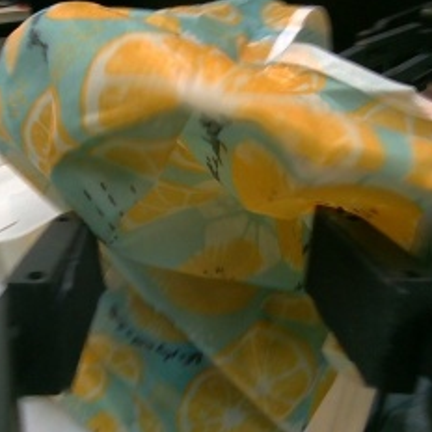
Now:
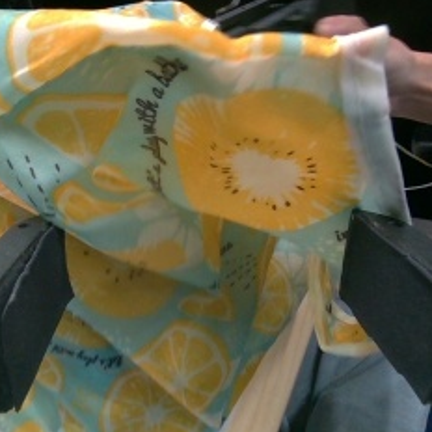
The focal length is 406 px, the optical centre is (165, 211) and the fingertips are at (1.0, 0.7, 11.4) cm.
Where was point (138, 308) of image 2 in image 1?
[222, 306]
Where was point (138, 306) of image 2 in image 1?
[222, 304]
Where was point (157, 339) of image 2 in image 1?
[240, 340]
